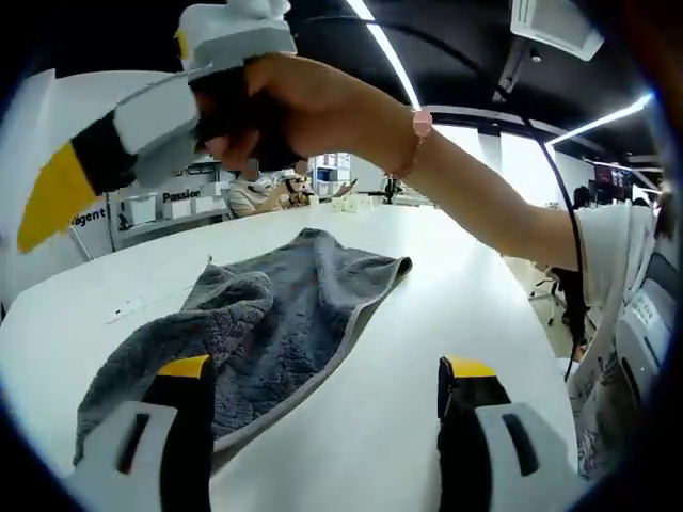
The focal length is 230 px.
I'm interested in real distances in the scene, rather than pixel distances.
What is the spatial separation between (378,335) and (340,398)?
0.322 feet

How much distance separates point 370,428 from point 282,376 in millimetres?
89

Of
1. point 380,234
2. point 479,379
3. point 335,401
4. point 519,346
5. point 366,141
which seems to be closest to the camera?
point 479,379

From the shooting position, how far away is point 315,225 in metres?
0.867

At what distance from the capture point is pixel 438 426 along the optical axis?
0.125 m

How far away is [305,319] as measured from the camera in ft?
0.862

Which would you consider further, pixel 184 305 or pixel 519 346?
pixel 184 305

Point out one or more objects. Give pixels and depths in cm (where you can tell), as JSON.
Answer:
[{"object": "cable", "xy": [566, 197]}, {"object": "grey towel", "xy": [280, 315], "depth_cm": 27.1}, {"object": "white table", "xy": [417, 320], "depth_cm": 27.0}]

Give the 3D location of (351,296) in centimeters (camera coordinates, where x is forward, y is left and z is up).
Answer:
(31.9, -2.1, -5.6)

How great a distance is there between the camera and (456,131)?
4.212 meters

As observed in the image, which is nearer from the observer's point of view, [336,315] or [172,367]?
[172,367]

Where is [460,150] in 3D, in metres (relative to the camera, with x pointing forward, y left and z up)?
(0.135, -0.091, 0.078)

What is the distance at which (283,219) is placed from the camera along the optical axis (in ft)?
3.442

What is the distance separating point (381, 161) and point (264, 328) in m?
0.213

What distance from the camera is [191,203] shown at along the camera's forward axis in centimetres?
201.1

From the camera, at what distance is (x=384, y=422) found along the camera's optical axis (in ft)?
0.445

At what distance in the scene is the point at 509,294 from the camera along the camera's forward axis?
312mm

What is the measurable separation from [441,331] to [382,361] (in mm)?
92
